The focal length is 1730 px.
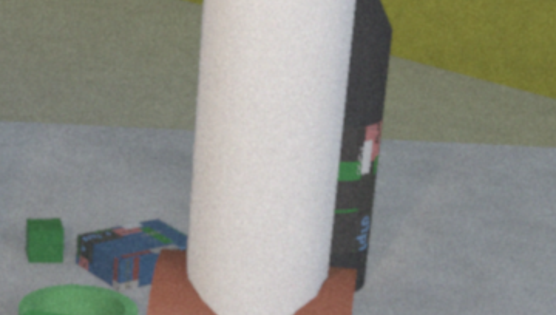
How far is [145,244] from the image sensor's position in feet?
4.97

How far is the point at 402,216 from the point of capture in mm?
1718

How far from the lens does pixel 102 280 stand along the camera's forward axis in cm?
150.1

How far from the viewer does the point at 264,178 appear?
0.87 metres

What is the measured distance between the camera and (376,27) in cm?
144.9

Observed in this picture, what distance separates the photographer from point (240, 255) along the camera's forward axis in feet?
2.92

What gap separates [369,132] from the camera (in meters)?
1.48
